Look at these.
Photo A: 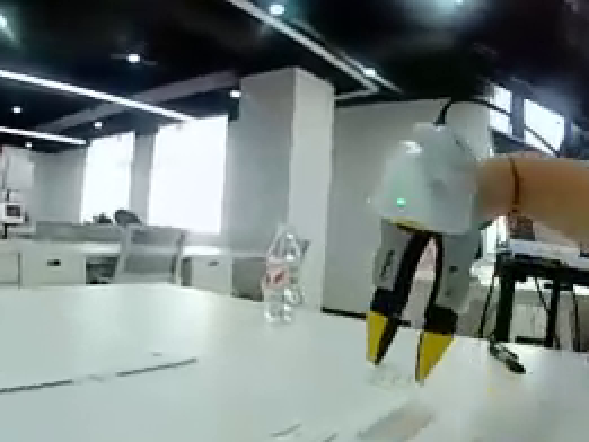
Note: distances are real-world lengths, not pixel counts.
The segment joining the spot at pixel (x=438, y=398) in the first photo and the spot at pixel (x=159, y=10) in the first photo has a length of 3.95 metres.
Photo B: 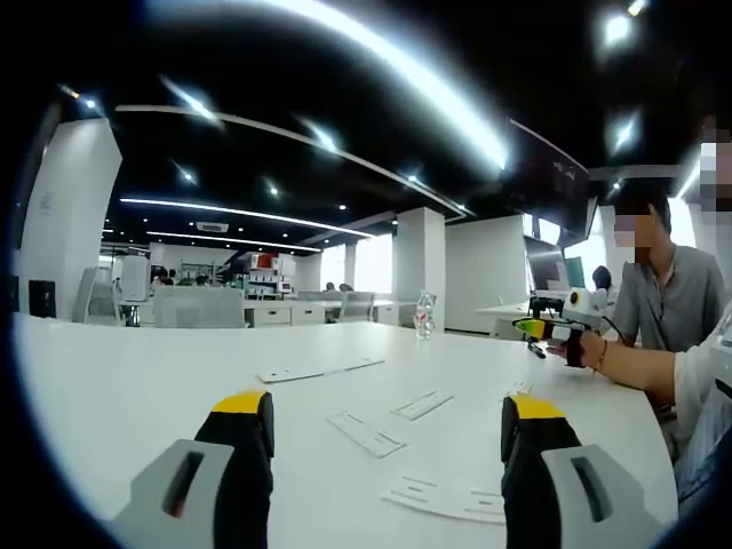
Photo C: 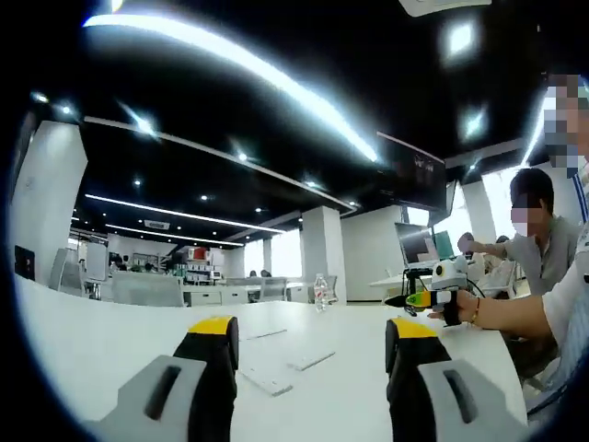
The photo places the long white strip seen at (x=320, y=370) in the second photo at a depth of 0.47 metres.
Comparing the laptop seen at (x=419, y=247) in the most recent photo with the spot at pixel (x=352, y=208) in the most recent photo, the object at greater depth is the spot at pixel (x=352, y=208) in the most recent photo.
